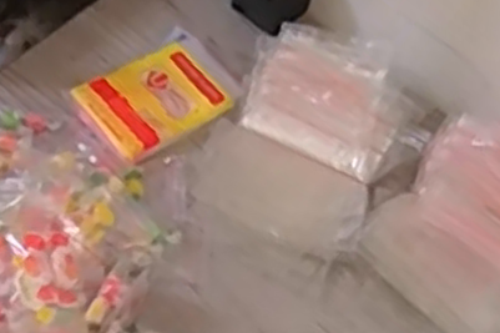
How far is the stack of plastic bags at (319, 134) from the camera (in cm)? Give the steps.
Edges: (369, 43), (263, 234)
Actual size ≈ 18.4 cm
Size in pixels = √((369 − 263)² + (234 − 43)²) = 218 px
Focal length ≈ 880 px
Distance = focal length × actual size / size in pixels = 880 × 18.4 / 218 = 74.3 cm
